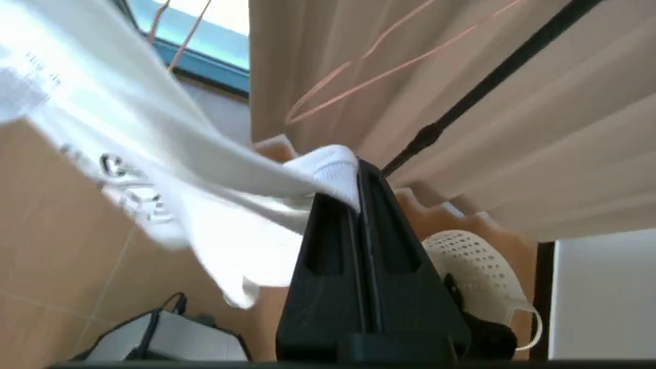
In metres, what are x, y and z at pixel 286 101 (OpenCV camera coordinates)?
(-0.131, -0.271, 1.071)

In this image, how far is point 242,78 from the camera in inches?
53.38

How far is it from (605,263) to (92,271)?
181.4 cm

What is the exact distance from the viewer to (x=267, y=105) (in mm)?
1058

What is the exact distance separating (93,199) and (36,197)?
18.0 cm

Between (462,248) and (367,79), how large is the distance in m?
0.75

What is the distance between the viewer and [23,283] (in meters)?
1.07

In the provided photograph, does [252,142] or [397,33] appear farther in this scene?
[252,142]

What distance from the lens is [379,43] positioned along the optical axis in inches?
28.53

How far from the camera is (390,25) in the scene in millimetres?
671

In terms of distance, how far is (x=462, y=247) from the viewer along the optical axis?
1.23m

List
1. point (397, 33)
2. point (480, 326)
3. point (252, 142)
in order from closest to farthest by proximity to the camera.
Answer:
point (397, 33)
point (480, 326)
point (252, 142)

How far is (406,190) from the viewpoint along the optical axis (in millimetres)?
1469

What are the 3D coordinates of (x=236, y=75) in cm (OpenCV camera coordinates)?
(-36.9, -45.1, 135.1)

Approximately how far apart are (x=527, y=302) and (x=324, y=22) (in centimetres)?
102.9

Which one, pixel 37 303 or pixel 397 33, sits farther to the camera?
pixel 37 303

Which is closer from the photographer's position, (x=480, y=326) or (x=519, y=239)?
(x=480, y=326)

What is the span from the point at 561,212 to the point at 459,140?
58.4 cm

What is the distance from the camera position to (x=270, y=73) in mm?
905

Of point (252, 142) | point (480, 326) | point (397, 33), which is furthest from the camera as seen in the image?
point (252, 142)

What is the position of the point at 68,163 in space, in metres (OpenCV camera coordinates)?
(-0.942, -0.084, 1.200)

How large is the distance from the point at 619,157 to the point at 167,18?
57.83 inches

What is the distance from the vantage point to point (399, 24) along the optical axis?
0.66 m
